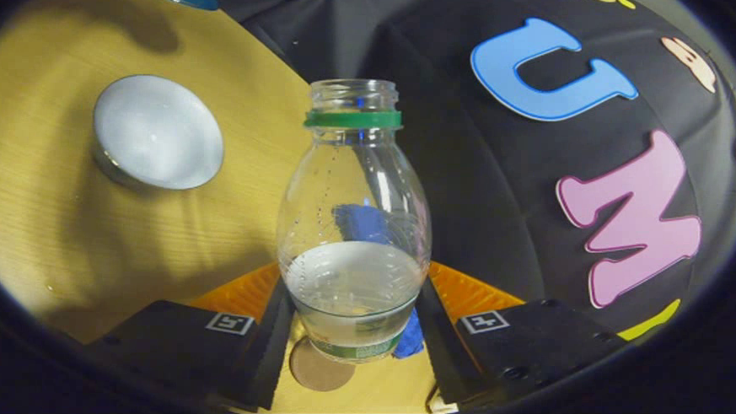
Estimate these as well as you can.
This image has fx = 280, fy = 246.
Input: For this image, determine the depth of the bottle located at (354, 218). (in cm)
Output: 9.3 cm
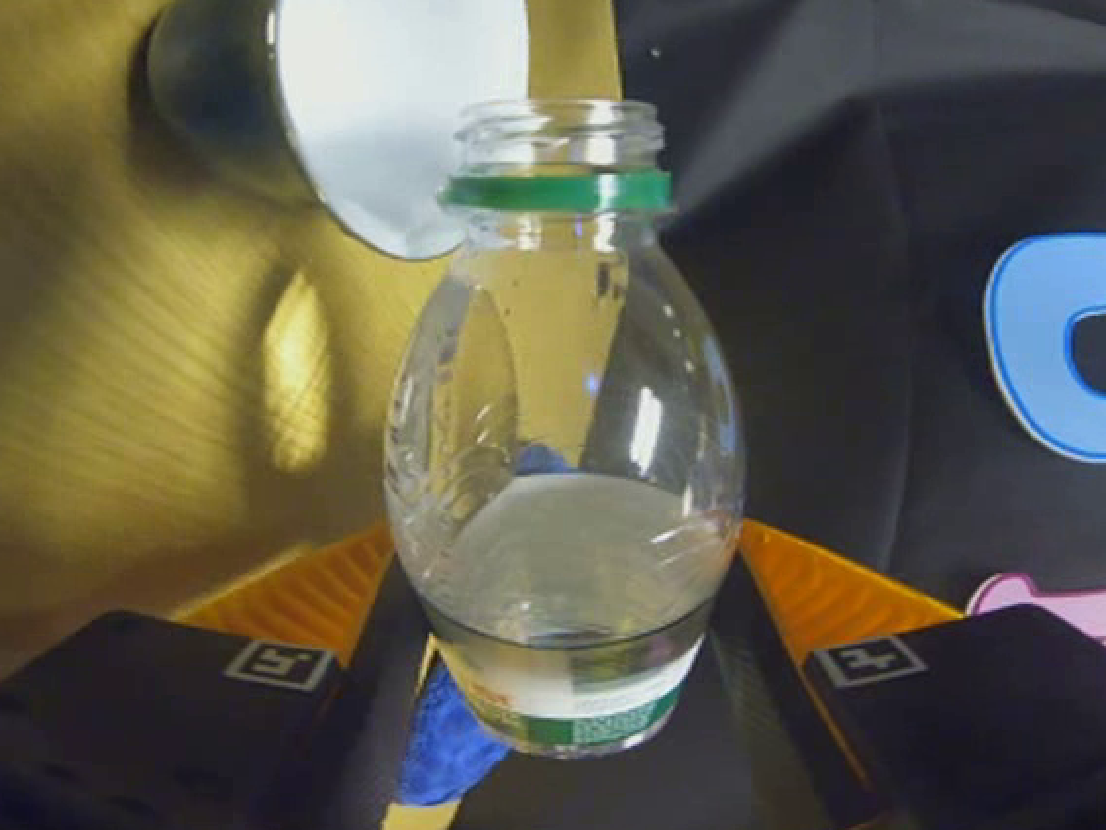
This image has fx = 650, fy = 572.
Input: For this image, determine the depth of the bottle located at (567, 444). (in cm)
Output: 9.3 cm
